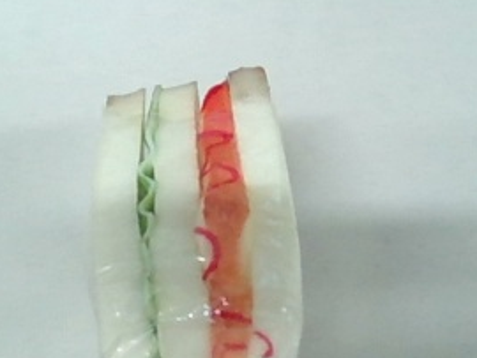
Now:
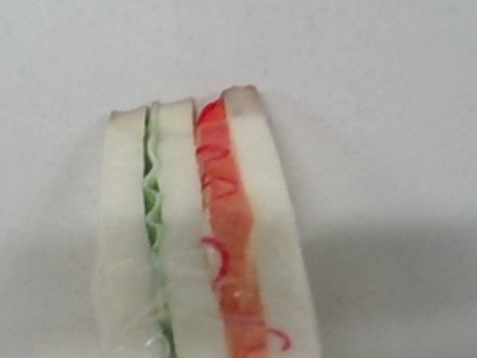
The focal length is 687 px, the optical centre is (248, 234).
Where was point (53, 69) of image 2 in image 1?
[175, 45]
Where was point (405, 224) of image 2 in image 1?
[442, 182]
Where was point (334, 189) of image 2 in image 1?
[388, 151]
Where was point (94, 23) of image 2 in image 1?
[209, 10]
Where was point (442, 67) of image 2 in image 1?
out of view
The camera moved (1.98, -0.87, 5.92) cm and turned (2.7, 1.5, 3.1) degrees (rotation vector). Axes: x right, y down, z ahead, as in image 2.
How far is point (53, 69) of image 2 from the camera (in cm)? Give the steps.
In image 1: (175, 45)
Lens distortion: small
Without the rotation = (175, 45) rotated by (-2.7, -1.5, -3.1) degrees = (149, 83)
Parallax in x = 149 − 53 = 96 px
Pixels from centre = 149 − 248 = -99 px
Depth = (focal length × move right − pixels from centre × move ahead) ÷ parallax = (687 × 1.98 − (-99) × 5.92) ÷ 96 = (1360.26 − (-586.08)) ÷ 96 = 1946.34 ÷ 96 = 20.3 cm
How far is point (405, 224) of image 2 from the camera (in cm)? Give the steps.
In image 1: (442, 182)
Lens distortion: small
Without the rotation = (442, 182) rotated by (-2.7, -1.5, -3.1) degrees = (420, 205)
Parallax in y = 205 − 224 = -19 px
Pixels from centre = 205 − 234 = -29 px
Depth = (focal length × move down − pixels from centre × move ahead) ÷ parallax = (687 × (-0.87) − (-29) × 5.92) ÷ (-19) = (-597.69 − (-171.68)) ÷ (-19) = -426.01 ÷ (-19) = 22.4 cm
